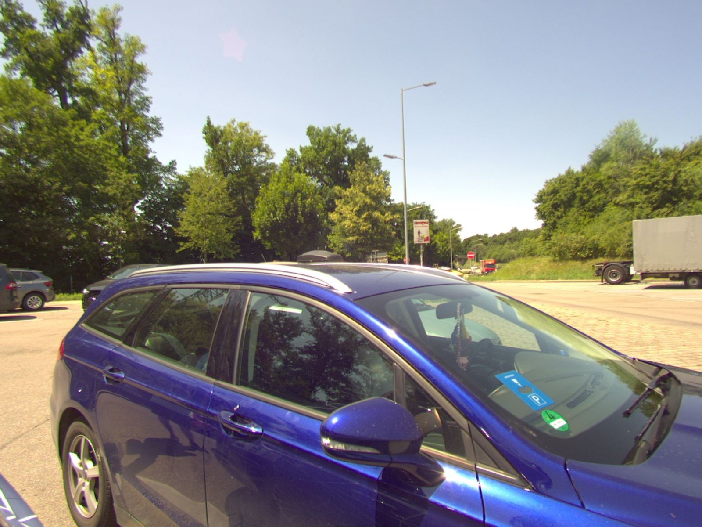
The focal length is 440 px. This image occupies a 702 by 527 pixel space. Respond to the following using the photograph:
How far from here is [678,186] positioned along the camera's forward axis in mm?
35255

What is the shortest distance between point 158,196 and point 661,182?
1628 inches

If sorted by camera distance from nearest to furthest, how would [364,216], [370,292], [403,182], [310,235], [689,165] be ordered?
[370,292] < [364,216] < [403,182] < [310,235] < [689,165]

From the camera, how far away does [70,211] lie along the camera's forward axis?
2917 centimetres

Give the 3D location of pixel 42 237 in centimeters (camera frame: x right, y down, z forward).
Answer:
(-1743, -140, 2421)

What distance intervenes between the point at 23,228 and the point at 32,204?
9.55 ft

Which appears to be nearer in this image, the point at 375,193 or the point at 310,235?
the point at 375,193

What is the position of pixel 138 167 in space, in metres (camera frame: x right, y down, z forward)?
(-17.54, -7.68, 35.68)

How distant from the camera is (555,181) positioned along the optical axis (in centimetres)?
5068

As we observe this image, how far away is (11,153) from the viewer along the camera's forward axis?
26470 millimetres

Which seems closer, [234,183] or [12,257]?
[12,257]

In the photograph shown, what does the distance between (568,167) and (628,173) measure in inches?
218

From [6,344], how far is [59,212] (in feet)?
78.5

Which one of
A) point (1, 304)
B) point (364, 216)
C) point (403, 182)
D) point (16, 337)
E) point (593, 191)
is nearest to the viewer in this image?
point (16, 337)

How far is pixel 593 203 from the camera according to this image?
44.7 metres

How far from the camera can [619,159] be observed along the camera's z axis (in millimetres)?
43511

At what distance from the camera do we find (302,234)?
3444cm

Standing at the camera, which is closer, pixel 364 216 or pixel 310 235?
pixel 364 216

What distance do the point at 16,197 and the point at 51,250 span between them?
3935mm

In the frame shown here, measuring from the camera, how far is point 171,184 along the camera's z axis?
128 feet

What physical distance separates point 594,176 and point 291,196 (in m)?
34.8

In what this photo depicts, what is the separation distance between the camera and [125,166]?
3125 cm

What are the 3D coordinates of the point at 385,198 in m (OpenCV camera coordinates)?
(1.92, -3.49, 24.38)
